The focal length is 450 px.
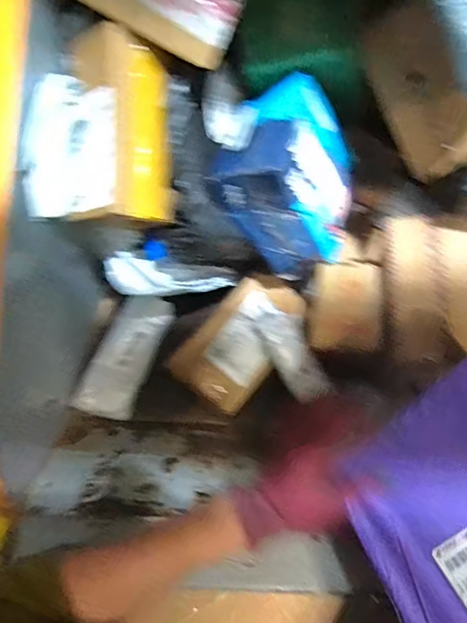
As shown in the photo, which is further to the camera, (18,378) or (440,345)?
(18,378)

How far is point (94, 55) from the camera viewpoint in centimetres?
50.8

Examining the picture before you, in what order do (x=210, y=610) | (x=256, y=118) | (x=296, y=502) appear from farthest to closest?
(x=210, y=610) > (x=256, y=118) > (x=296, y=502)

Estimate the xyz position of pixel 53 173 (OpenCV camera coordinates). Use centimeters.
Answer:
(-19.5, -14.9, 50.8)

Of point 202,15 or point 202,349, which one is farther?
point 202,349

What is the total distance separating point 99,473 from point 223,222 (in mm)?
351

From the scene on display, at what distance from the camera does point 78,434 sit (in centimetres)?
63.4

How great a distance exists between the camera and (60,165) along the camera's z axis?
51.5 centimetres

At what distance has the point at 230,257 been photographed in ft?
2.048

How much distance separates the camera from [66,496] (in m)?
0.530

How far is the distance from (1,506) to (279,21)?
652 millimetres

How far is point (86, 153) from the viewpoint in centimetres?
53.5

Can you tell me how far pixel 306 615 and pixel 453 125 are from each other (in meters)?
1.144

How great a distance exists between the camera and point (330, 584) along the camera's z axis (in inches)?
18.58

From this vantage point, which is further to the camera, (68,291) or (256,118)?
(68,291)

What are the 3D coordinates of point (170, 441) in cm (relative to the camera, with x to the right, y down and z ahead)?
(-9.0, 18.6, 63.5)

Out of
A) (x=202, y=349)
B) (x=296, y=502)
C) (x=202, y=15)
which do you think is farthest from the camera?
(x=202, y=349)

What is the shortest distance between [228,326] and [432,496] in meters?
0.348

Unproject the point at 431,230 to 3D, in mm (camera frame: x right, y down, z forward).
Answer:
(249, -100, 566)

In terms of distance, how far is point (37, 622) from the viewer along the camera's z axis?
32.4 centimetres

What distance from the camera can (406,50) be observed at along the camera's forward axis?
21.31 inches

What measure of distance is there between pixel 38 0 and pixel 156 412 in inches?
20.00

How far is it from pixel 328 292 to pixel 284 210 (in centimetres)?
12.6
